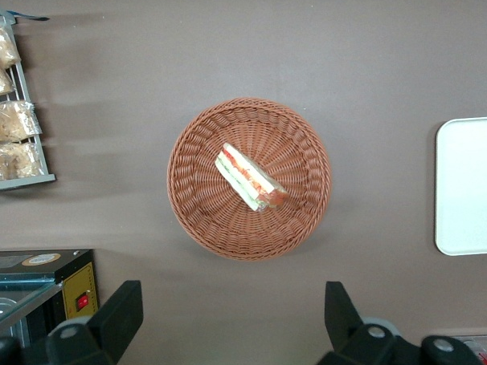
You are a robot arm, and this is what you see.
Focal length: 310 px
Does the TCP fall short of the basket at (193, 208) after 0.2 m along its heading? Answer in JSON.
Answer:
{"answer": true}
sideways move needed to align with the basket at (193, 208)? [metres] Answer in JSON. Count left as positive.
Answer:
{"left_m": 0.111}
